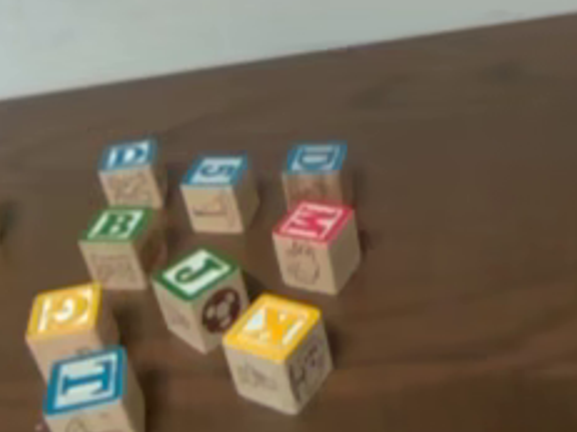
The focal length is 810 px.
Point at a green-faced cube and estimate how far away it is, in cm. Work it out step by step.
Position in the image: (203, 295)
Edges: (173, 330), (224, 259)
Size in the image = sqrt((224 - 173)^2 + (330 - 259)^2) = 87 px
Actual size: about 3.9 cm
Depth = focal length * actual size / size in the image = 810 * 3.9 / 87 = 36.3 cm
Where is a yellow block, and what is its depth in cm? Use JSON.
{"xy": [281, 320], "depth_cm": 32.2}
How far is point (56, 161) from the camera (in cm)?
54.0
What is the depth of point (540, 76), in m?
0.529
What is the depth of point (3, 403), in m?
0.352
